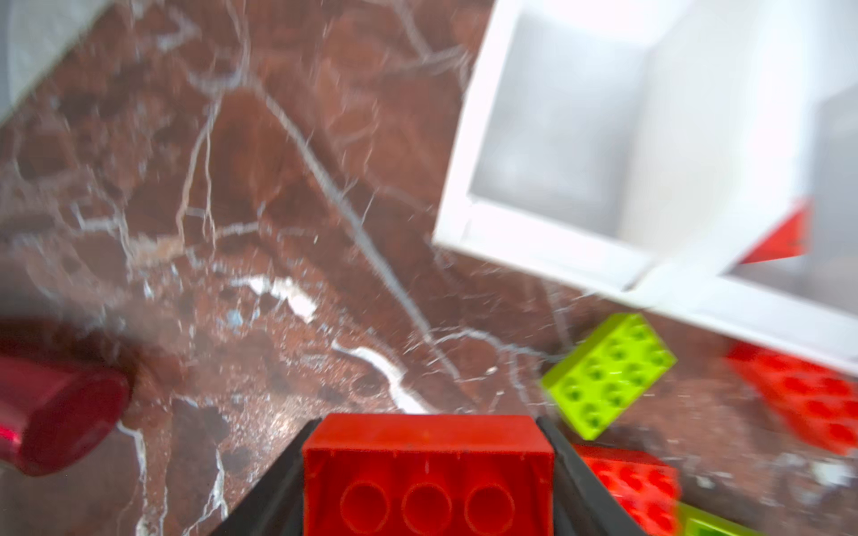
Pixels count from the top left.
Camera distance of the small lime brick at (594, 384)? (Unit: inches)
About 6.4 inches from the camera.
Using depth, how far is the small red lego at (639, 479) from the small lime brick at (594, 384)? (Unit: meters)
approx 0.048 meters
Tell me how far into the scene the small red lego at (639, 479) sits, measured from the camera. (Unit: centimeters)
Approximately 15.6 centimeters.
